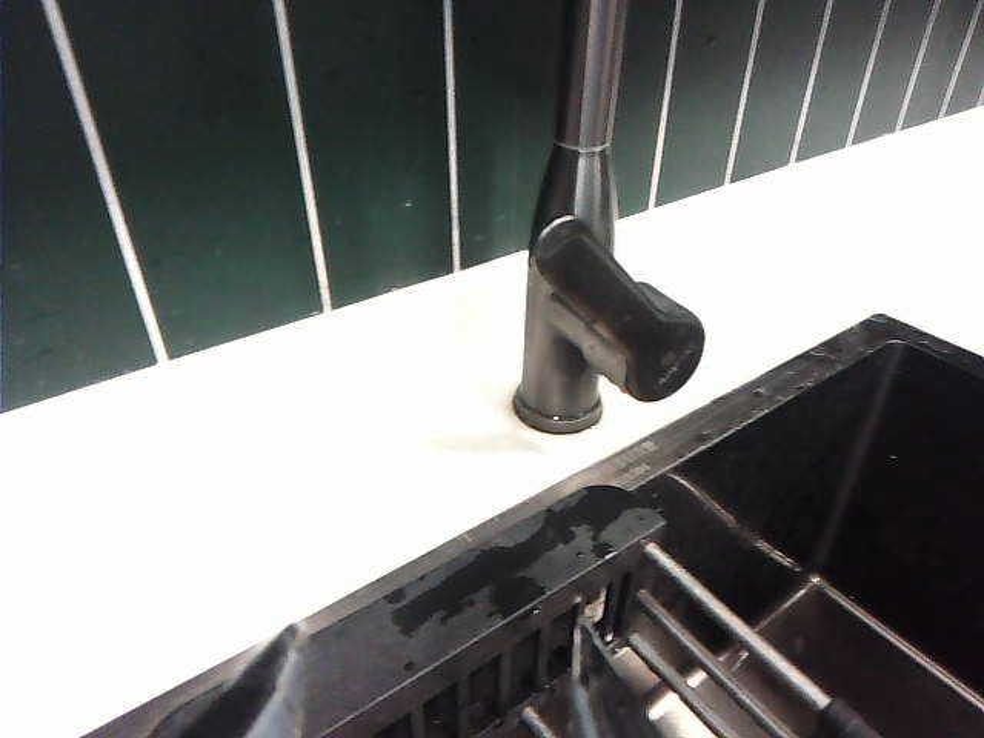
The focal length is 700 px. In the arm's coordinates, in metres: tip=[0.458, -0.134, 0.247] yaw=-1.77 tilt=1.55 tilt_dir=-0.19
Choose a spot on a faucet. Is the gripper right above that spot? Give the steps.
Faucet: at (595, 322)
Spot straight below the gripper: below the image
Gap right in the image ≈ 0.037 m
Gap up in the image ≈ 0.165 m
Image right, in the arm's axes = (cos(yaw), sin(yaw)) = (cos(-1.77), sin(-1.77)) = (-0.198, -0.980)
Image up, in the arm's axes = (-sin(yaw), cos(yaw)) = (0.980, -0.198)
Move = gap right · image right + gap up · image up = 0.037 · (-0.198, -0.980) + 0.165 · (0.980, -0.198) = (0.154, -0.069) m
New position = tip + move = (0.458, -0.134) + (0.154, -0.069) = (0.612, -0.203) m
Distance to move = √(0.154² + (-0.069)²) = 0.169 m
Lined up (within 0.02 m)? 0.169 ≥ 0.02, so no
